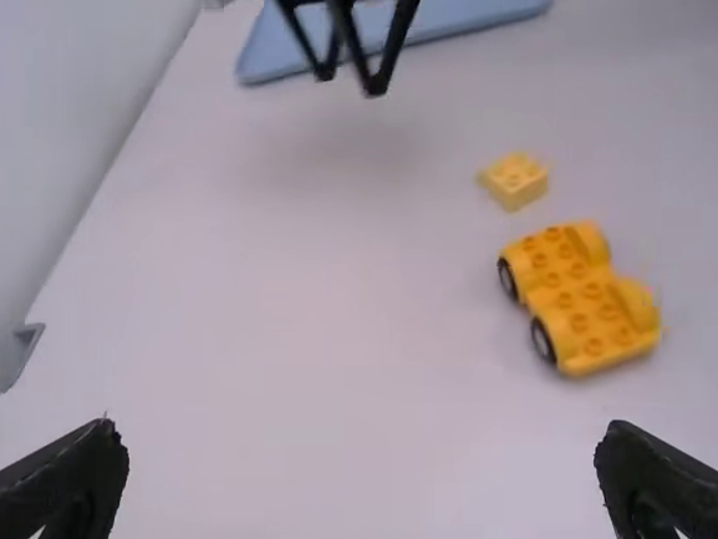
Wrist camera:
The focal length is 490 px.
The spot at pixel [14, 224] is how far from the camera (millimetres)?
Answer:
The spot at pixel [14, 224] lies at roughly 466 millimetres from the camera.
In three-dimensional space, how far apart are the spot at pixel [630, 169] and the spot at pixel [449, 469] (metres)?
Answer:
The Euclidean distance from the spot at pixel [630, 169] to the spot at pixel [449, 469] measures 0.247 metres.
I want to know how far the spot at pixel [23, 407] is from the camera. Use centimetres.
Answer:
The spot at pixel [23, 407] lies at roughly 37.1 centimetres from the camera.
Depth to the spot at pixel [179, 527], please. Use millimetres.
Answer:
The z-distance from the camera to the spot at pixel [179, 527] is 277 millimetres.
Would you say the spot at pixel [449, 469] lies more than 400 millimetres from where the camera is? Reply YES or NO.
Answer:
NO
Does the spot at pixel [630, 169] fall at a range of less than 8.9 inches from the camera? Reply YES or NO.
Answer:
NO
